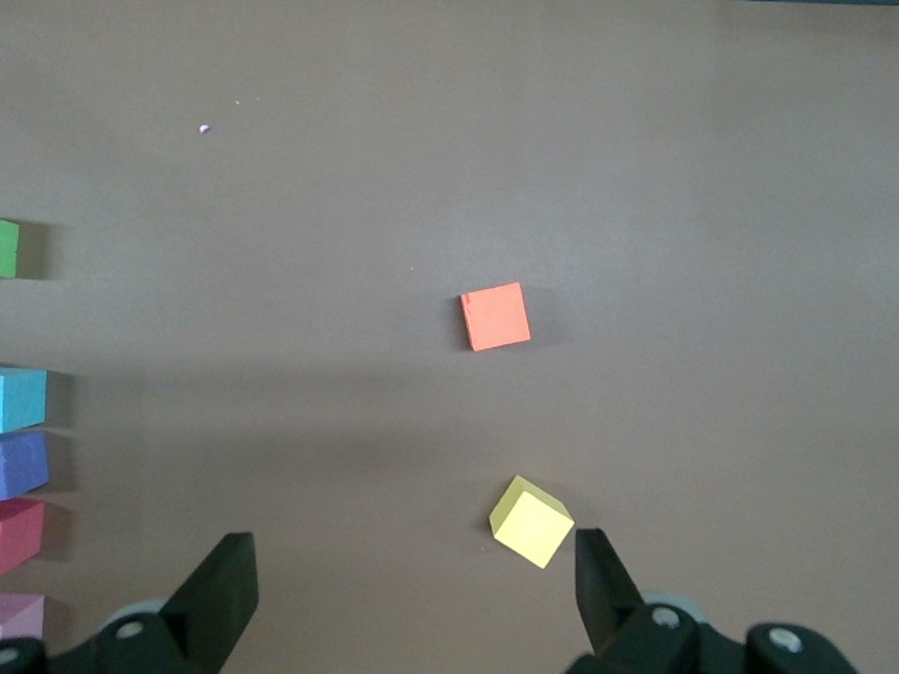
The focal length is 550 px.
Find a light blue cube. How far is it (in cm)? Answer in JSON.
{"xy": [23, 386], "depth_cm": 56.4}
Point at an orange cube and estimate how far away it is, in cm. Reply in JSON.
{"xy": [495, 309], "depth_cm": 54.5}
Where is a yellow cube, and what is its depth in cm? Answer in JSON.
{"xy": [531, 523], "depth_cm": 56.3}
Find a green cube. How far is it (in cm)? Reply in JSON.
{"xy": [7, 230], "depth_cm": 57.1}
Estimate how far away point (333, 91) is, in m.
0.59
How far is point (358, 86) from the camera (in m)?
0.59
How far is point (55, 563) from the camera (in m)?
0.61
